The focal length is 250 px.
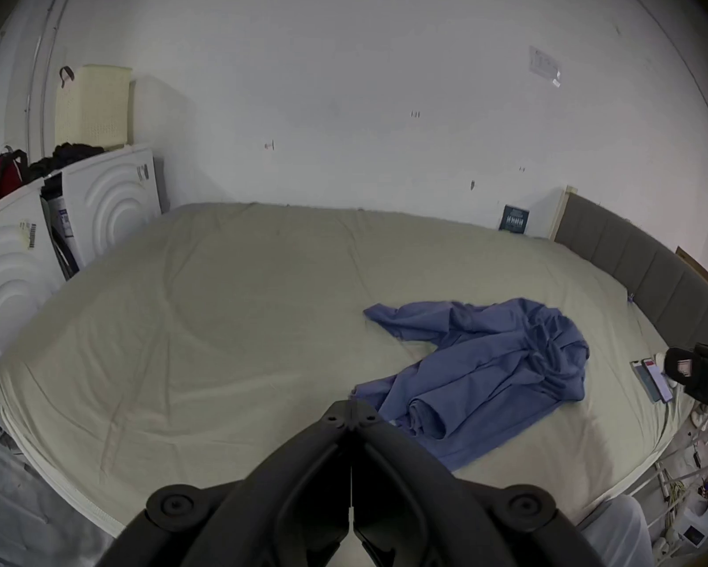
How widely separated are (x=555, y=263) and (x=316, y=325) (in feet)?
2.937

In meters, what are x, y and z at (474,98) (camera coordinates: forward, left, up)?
(0.865, -0.553, 0.852)

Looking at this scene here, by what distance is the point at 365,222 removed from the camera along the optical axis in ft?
2.760

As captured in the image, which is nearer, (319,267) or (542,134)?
(319,267)

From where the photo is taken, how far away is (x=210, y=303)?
1.378 ft

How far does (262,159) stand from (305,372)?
3.496 feet

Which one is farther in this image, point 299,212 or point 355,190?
point 355,190

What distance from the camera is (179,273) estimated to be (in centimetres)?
49.2

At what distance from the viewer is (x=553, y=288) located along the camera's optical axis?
0.586 meters

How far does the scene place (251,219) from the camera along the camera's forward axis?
2.632 feet

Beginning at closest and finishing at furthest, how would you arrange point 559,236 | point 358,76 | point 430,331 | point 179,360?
point 179,360
point 430,331
point 358,76
point 559,236

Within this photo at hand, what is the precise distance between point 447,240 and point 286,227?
1.692 ft

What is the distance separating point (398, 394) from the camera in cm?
29.3

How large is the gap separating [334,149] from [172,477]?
1182mm

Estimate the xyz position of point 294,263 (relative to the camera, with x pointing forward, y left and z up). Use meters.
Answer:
(0.565, 0.138, 0.047)

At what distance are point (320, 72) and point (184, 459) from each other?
4.205ft

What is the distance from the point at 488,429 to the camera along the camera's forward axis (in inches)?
10.23

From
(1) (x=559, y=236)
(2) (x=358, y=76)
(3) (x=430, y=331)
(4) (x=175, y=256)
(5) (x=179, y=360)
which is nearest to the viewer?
(5) (x=179, y=360)

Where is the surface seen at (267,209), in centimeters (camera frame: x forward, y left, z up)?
(90.9, 33.5, 28.9)

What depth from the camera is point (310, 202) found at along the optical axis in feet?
3.778

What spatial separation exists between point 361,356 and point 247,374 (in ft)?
0.544

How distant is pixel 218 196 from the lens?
3.679 ft

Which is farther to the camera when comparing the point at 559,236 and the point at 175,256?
the point at 559,236
